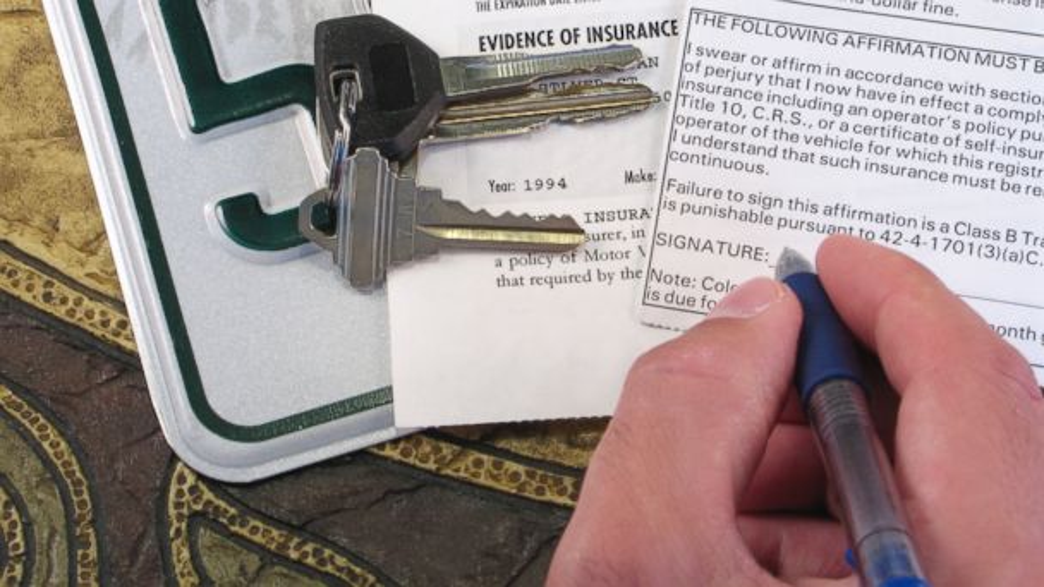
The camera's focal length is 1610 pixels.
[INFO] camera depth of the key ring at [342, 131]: 36.0 cm
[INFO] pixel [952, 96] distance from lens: 35.9 cm
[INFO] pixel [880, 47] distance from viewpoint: 36.0 cm
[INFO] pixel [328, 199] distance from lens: 36.1 cm
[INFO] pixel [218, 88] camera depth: 36.9 cm
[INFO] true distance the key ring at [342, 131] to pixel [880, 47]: 12.1 cm
